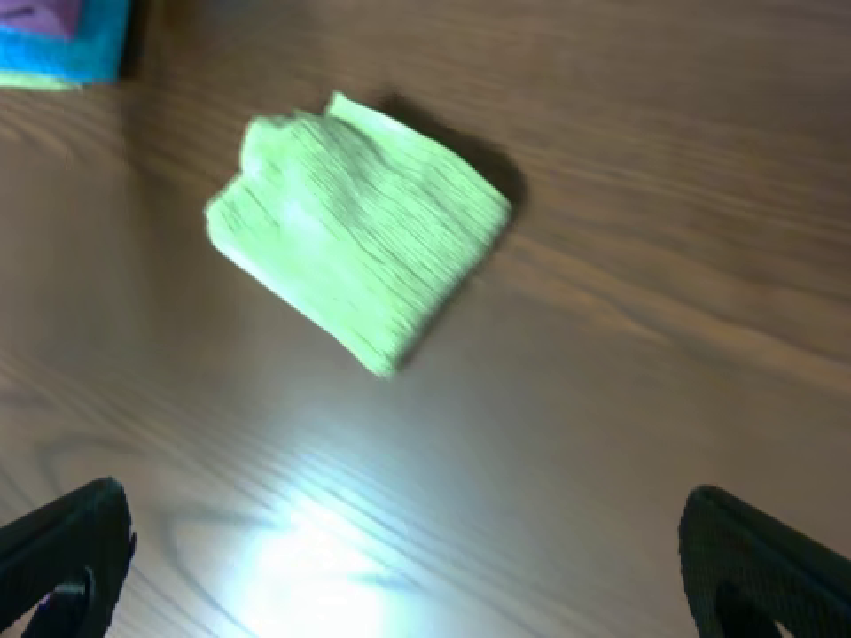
The cloth at (359,218) — how wide is it in reality in metres? A rough figure will do. Leave out the unit.
0.15
Tell me the distance between the camera and the cloth at (359,218). I need it in metres. A rough figure will do. Leave out the unit.
0.32
